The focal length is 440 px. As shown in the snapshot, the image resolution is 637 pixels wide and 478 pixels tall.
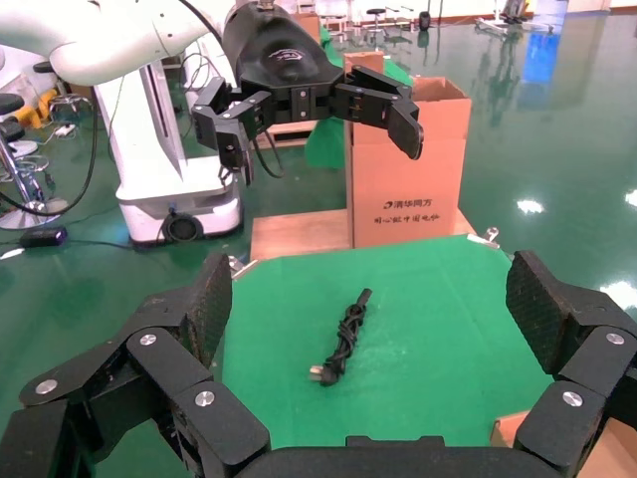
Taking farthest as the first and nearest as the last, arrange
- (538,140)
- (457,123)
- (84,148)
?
(84,148)
(538,140)
(457,123)

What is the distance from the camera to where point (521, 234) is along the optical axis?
6.064 feet

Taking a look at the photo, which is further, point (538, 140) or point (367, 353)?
point (538, 140)

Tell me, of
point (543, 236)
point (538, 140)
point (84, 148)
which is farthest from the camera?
point (84, 148)

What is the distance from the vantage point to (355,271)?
907mm

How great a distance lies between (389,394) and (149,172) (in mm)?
1791

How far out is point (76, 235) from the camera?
92.24 inches

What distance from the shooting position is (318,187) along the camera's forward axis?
8.455ft

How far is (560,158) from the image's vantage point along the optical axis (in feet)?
7.89

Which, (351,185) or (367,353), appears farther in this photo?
(351,185)

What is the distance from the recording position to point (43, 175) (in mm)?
2994

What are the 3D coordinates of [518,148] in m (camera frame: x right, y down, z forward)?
(1.209, -0.546, 2.558)

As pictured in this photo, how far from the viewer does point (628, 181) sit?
2.15 m

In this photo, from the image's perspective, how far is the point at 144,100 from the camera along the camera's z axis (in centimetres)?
190.9

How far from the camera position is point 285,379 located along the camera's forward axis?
686 mm

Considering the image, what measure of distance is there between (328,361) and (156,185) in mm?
1692

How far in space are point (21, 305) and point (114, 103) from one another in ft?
3.10

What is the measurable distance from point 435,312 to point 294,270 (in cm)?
30.6

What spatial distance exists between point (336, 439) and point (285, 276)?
38.2 centimetres

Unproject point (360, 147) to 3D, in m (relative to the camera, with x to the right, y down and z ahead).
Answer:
(0.142, -0.301, 1.436)

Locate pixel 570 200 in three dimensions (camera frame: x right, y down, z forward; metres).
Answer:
(1.231, -0.187, 2.040)

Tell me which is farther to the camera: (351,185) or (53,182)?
(53,182)

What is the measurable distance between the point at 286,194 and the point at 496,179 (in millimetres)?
1166
